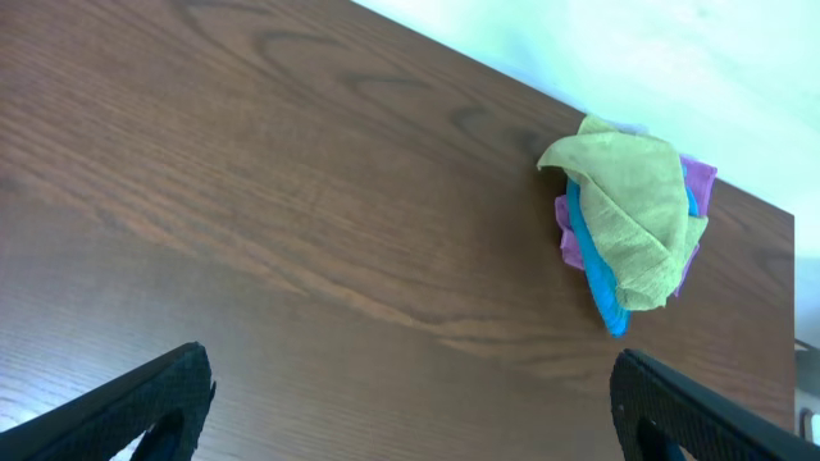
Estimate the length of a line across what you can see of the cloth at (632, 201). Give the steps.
Physical span ≈ 23.4 cm
Opposite edges: (584, 120), (679, 282)
Span in the image = √((679 - 584)² + (282 - 120)²) = 188 px
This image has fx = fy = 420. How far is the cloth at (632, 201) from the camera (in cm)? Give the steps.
Distance from the camera = focal length × physical span / span in the image = 420 × 23.4 / 188 = 52.3 cm
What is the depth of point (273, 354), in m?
0.391
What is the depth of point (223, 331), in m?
0.384
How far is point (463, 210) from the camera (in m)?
0.480
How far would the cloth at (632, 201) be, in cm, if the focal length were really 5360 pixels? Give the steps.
Distance from the camera = focal length × physical span / span in the image = 5360 × 23.4 / 188 = 667.1 cm
